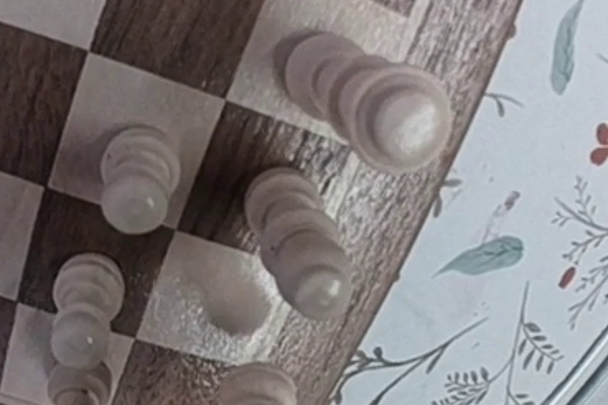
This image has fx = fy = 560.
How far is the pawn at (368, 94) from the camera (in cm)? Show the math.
Physical size ≈ 1.2 cm
Edges: (350, 141), (383, 59)
Size in the image = √((383 - 350)² + (141 - 59)²) = 88 px
Distance = focal length × physical size / size in the image = 560 × 1.2 / 88 = 7.6 cm
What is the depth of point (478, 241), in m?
0.161
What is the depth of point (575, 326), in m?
0.179
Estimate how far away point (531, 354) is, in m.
0.179
